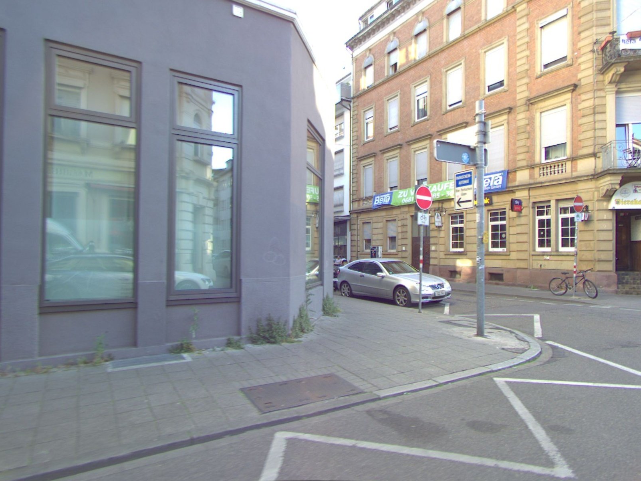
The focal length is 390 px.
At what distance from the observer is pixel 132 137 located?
529 centimetres

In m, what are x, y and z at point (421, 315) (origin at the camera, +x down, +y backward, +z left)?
(1.67, -9.14, -2.34)

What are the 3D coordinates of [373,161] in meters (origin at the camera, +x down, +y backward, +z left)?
(-5.23, -27.20, -3.66)

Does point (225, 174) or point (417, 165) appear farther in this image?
point (417, 165)

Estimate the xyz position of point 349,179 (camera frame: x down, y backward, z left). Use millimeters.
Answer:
(-4329, -29420, -2118)

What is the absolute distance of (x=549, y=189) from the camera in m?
17.1

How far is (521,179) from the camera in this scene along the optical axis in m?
18.1

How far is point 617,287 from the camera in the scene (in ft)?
49.9

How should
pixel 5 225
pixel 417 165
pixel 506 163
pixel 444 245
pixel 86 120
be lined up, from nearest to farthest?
pixel 5 225 → pixel 86 120 → pixel 506 163 → pixel 444 245 → pixel 417 165

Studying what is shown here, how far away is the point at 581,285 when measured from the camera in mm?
14432

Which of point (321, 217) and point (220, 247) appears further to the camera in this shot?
point (321, 217)

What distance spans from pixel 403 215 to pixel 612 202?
1108 centimetres

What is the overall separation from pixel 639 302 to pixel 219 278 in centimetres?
1354

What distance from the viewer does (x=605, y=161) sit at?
1540 centimetres

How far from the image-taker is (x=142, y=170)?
209 inches

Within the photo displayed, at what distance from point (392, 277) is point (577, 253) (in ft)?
29.5

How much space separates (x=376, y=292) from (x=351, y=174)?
17616 millimetres

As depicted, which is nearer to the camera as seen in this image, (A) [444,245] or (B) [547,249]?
(B) [547,249]

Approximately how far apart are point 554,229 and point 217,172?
52.3ft

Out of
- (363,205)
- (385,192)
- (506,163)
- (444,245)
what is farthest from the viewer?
(363,205)

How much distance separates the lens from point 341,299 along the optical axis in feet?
38.5

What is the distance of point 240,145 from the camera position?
603cm

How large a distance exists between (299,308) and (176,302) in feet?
7.36
